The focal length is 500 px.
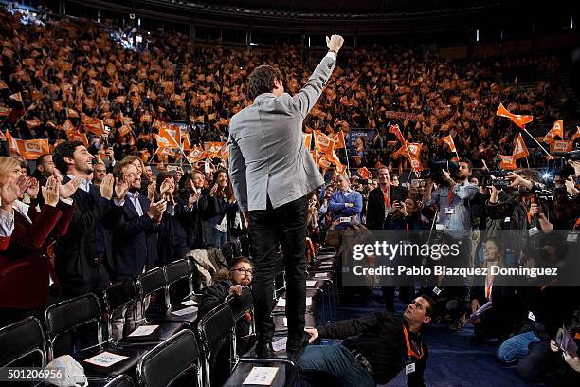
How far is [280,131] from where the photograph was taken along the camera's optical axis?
8.36 feet

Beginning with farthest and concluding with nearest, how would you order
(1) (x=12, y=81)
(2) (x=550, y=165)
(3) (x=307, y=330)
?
(1) (x=12, y=81) > (2) (x=550, y=165) > (3) (x=307, y=330)

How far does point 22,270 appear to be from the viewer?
9.59 ft

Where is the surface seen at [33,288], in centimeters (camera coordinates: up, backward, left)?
(-57, -297, 154)

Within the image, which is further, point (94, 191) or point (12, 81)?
point (12, 81)

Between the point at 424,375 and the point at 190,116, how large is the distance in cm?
1308

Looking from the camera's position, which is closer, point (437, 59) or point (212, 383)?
point (212, 383)

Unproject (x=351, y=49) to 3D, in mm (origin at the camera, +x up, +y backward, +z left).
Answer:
(7007, -24219, -2983)

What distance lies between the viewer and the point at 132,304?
13.8ft

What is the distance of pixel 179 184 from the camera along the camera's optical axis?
6371 millimetres

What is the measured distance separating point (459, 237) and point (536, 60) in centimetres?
1907

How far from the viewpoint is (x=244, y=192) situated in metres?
2.74

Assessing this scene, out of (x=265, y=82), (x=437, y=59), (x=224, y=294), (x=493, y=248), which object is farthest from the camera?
(x=437, y=59)

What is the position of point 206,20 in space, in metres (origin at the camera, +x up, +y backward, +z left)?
(8.01, -22.97, 3.88)

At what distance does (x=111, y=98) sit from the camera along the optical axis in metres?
14.8

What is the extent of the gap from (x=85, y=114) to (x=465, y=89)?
47.8ft

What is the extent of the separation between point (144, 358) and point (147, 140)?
11819 mm

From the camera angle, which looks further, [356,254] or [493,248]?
[356,254]

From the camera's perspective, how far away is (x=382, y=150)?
1650cm

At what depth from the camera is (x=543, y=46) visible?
23.2m

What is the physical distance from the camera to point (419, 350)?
3803 mm

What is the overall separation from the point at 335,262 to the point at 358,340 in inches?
126

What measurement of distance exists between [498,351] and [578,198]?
1.92 metres
